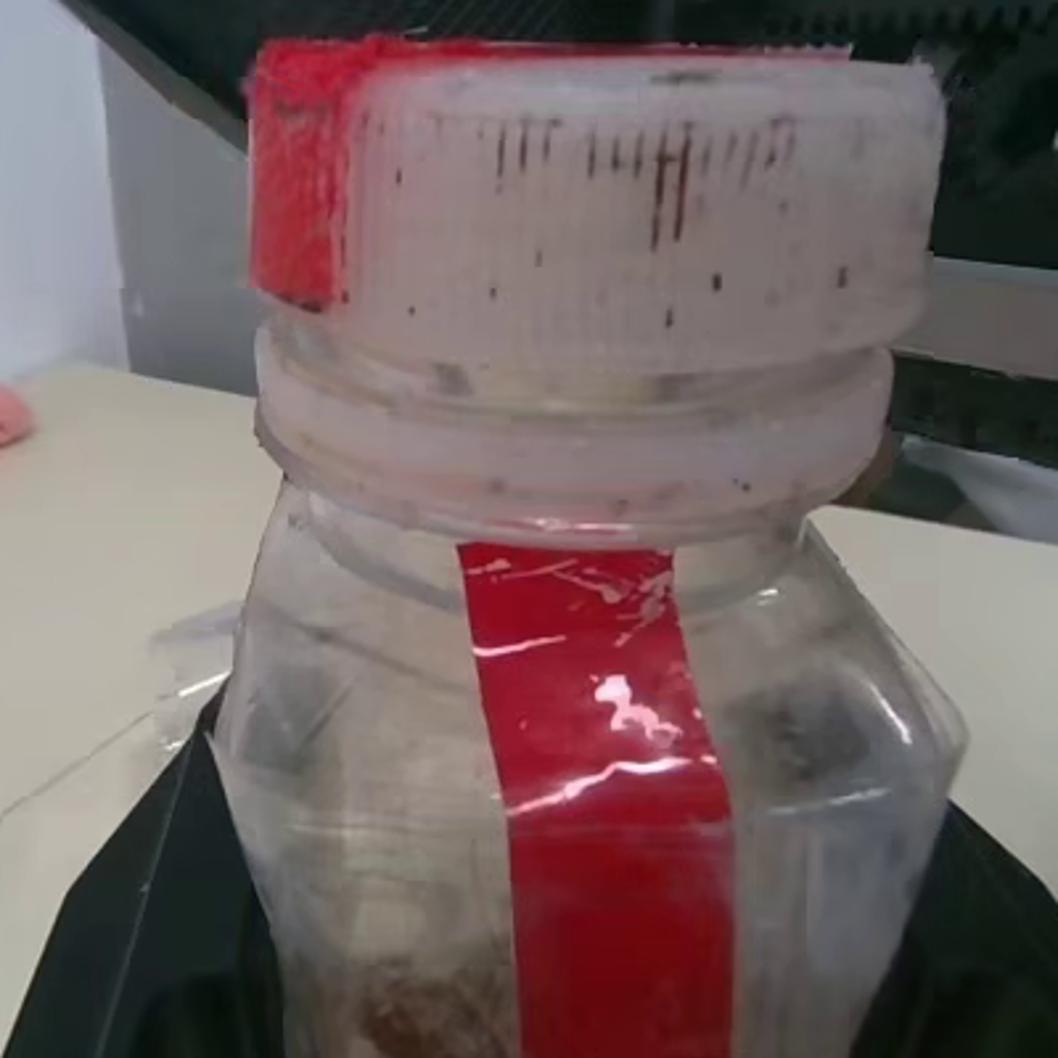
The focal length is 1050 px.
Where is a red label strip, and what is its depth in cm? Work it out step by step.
Location: (617, 802)
Edge pixels: (515, 889), (730, 866)
Size in pixels = sqrt((730 - 515)**2 + (889 - 866)**2) = 216 px
Actual size ~ 1.2 cm
Depth = focal length * actual size / size in pixels = 1050 * 1.2 / 216 = 5.8 cm
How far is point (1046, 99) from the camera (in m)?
0.079
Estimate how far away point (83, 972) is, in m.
0.061
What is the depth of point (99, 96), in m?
0.796
